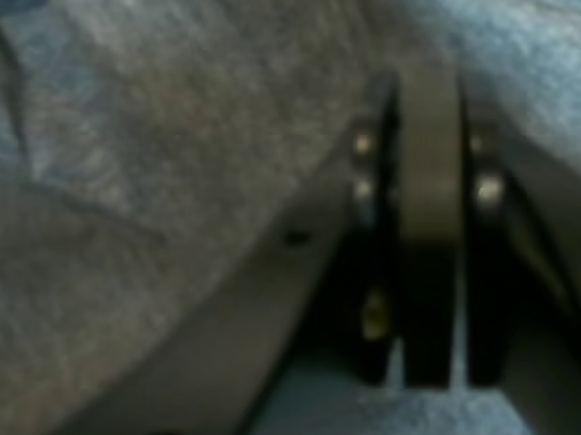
[INFO] larger camera distance the surface at (233, 304) or the surface at (285, 154): The surface at (285, 154)
[INFO] depth of the surface at (290, 136): 17.6 centimetres
[INFO] depth at the surface at (155, 1): 18.0 centimetres
[INFO] distance the surface at (233, 304) to the surface at (155, 1): 12.1 centimetres
[INFO] the surface at (27, 389) camera range: 19.5 centimetres
